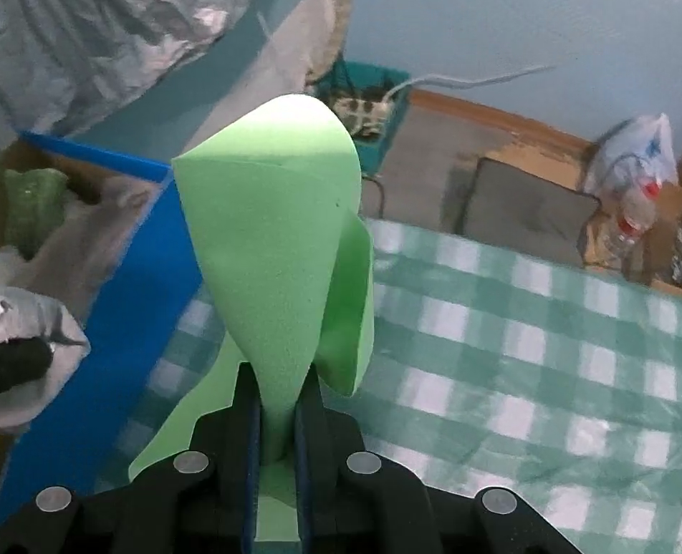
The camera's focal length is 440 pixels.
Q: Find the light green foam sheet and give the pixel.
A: x=287, y=248
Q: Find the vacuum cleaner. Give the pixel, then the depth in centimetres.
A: Not in this picture
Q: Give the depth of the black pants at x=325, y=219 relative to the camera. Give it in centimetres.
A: Black pants not visible
